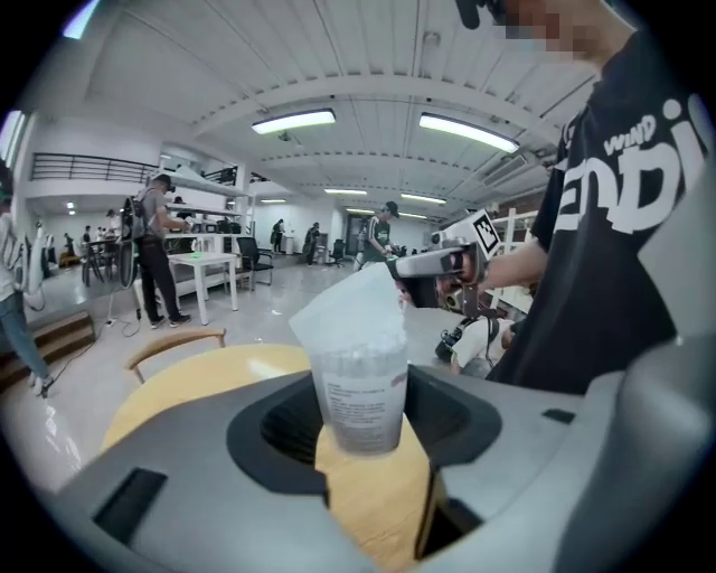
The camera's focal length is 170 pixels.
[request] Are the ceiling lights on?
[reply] Yes, they are lit.
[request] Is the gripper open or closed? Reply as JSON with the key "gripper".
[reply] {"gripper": "open"}
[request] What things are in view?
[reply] A translucent container with printed text, a round wooden table, a wooden chair, white desks, office chairs, shelves, ceiling lights, a handheld device with a black-and-white marker, and several people.
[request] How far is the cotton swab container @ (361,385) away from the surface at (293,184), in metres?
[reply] roughly 6.02 m
